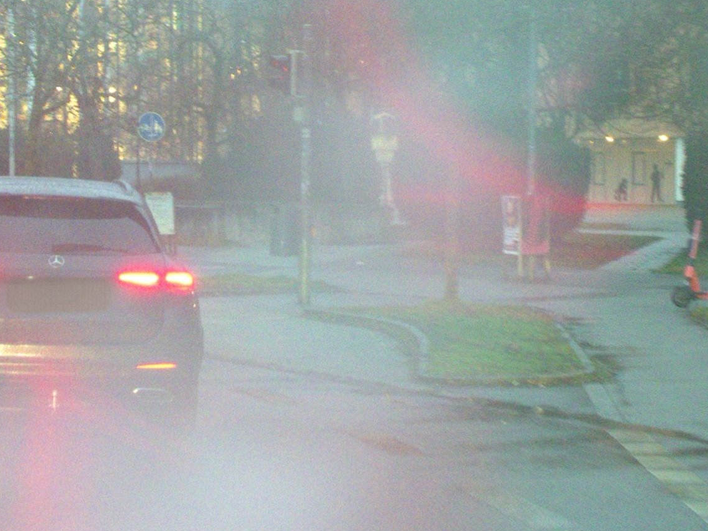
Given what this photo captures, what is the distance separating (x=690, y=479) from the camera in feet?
38.2

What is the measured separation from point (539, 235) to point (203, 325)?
19900mm

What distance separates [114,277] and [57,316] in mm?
376

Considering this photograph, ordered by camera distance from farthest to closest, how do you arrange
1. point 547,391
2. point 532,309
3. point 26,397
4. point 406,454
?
point 532,309
point 547,391
point 406,454
point 26,397

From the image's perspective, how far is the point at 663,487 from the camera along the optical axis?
446 inches

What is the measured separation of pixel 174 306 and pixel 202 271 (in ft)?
0.82

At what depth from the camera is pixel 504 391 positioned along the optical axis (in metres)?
17.2

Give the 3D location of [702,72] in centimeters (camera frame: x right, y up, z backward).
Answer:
(590, 326, -3635)

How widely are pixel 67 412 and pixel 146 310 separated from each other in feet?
2.28

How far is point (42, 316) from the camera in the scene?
11452 mm

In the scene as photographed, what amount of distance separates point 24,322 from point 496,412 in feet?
14.9

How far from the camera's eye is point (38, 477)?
11.3 metres

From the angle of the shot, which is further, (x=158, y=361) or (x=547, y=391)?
(x=547, y=391)

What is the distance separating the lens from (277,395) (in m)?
11.6

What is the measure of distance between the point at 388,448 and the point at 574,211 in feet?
83.6

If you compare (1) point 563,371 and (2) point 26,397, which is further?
(1) point 563,371

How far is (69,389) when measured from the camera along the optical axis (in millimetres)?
11465

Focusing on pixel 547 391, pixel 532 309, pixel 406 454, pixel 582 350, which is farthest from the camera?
pixel 532 309

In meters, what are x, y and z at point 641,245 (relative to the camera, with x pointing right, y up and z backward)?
(5.32, 0.36, -39.64)

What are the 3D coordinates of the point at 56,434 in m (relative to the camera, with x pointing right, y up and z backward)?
(-1.61, -0.91, -11.49)

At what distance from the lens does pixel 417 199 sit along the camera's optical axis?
52988 millimetres

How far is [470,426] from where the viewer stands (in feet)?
47.1
